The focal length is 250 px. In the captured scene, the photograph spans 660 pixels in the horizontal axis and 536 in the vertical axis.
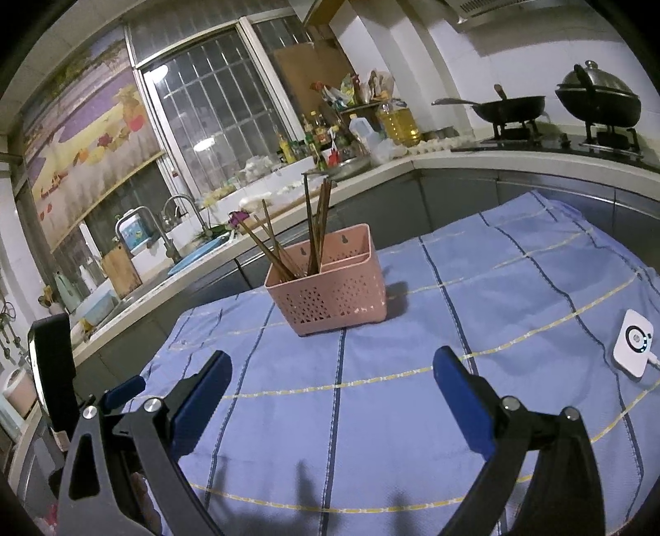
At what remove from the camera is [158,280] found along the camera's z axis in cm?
94.0

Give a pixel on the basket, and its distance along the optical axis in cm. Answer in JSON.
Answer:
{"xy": [330, 285], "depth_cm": 34.5}

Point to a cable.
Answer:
[653,359]

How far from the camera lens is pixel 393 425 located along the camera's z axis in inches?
9.12

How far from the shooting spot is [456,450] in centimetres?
17.8

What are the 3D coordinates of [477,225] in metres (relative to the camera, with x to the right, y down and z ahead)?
(0.317, -0.124, 0.481)

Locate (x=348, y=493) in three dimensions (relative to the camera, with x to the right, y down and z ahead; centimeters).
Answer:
(1.6, 20.7, 18.3)

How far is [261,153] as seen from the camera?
138.5 cm

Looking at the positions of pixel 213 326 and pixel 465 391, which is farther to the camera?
pixel 213 326

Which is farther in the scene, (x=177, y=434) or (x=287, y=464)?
(x=287, y=464)

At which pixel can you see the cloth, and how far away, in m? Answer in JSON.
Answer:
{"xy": [371, 404], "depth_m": 0.264}

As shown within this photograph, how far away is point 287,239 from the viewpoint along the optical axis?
821mm

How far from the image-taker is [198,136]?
1.192 meters

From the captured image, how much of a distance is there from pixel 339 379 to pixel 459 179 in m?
0.749

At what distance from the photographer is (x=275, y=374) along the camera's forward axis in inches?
14.09

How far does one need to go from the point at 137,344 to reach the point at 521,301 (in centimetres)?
111.8

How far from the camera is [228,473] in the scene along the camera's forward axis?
231 millimetres

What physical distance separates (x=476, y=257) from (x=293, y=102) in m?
1.375

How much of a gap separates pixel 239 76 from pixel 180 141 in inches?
22.42

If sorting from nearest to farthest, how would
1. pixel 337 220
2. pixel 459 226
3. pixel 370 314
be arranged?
pixel 370 314, pixel 459 226, pixel 337 220
